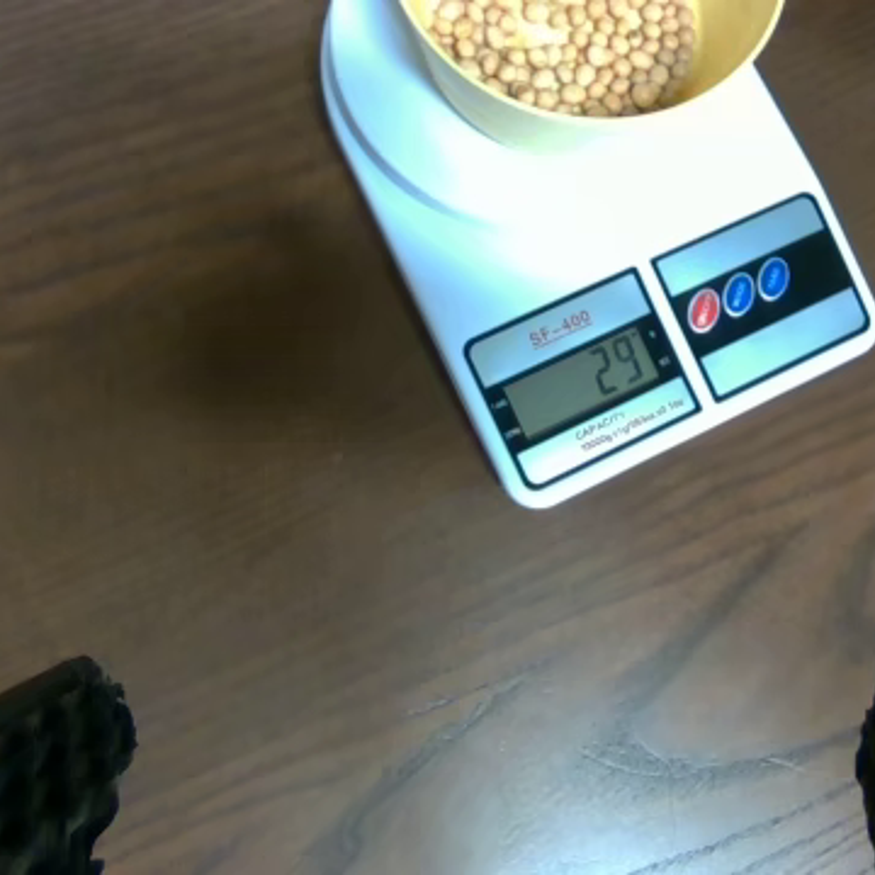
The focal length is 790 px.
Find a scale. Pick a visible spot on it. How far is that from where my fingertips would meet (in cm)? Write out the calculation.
Where the fingertips would meet: pixel (496, 717), depth ≈ 9.5 cm
Scale: pixel (630, 268), depth ≈ 27.5 cm
Ahead = object depth − fingertip depth = 27.5 − 9.5 = 18.0 cm
Right of the fingertips ≈ 4.5 cm
Down from the fingertips ≈ -9.3 cm
Distance = √(ahead² + right² + down²) = √(18.0² + 4.5² + (-9.3)²) = 20.8 cm
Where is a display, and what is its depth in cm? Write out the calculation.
Location: (591, 377)
Edge pixels: (516, 413), (647, 354)
Size in pixels = √((647 − 516)² + (413 − 354)²) = 144 px
Real size ≈ 5.0 cm
Depth = focal length × real size ÷ size in pixels = 790 × 5.0 ÷ 144 = 27.4 cm
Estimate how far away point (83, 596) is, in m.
0.263
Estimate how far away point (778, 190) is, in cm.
28.5
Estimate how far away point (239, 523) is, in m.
0.271
